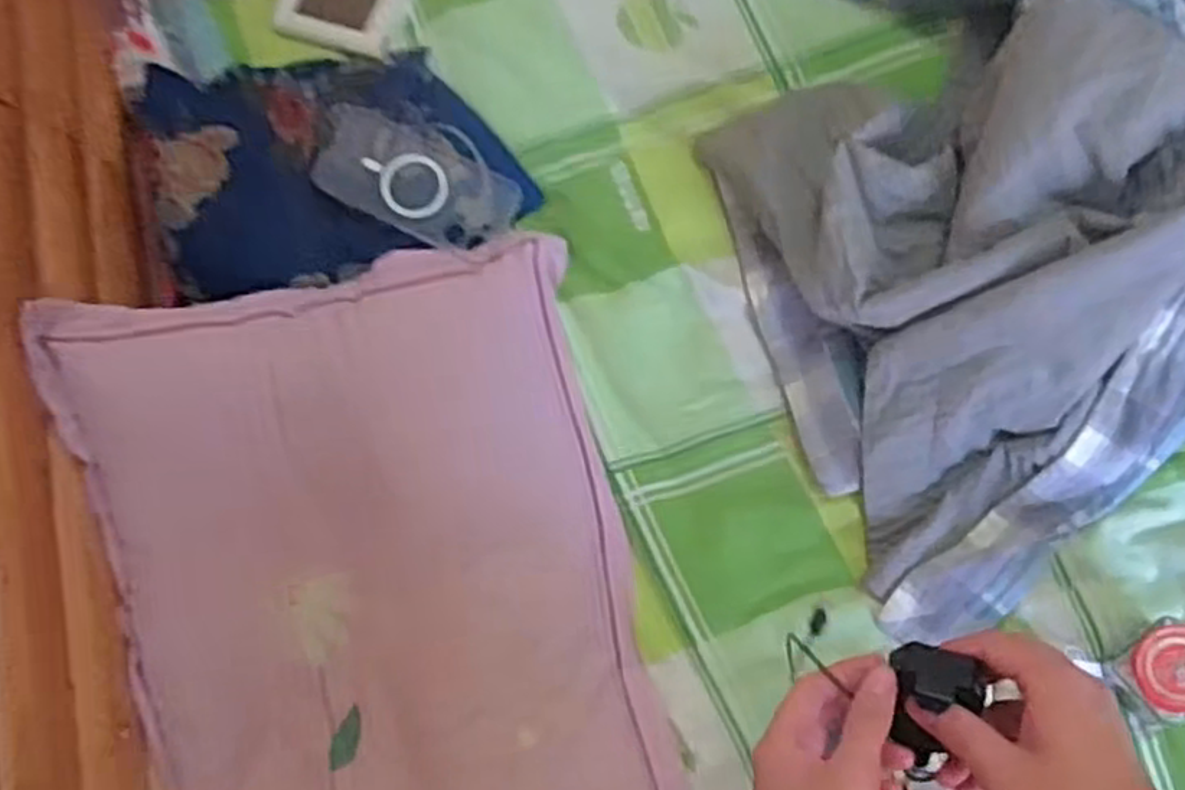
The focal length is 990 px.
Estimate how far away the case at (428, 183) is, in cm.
86.3
